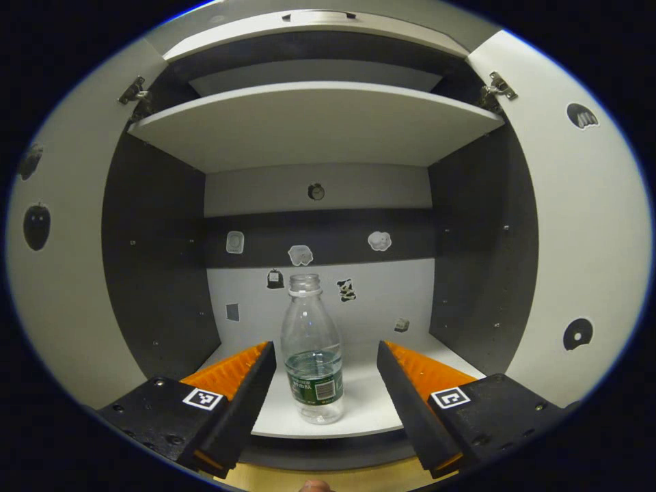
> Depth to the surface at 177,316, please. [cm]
about 27.1 cm
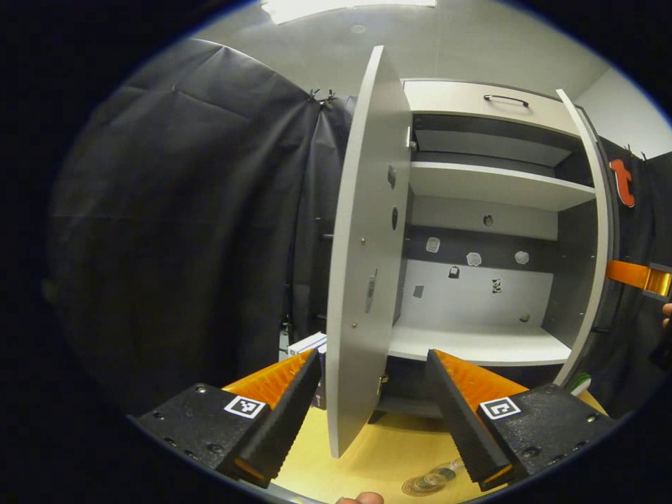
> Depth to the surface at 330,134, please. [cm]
about 84.1 cm
